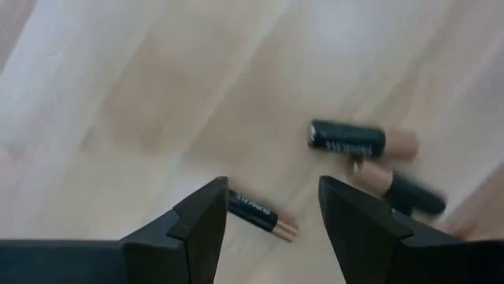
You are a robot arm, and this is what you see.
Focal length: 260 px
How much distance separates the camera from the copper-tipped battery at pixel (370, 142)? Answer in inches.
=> 4.6 inches.
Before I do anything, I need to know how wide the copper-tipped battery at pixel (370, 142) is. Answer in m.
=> 0.014 meters.
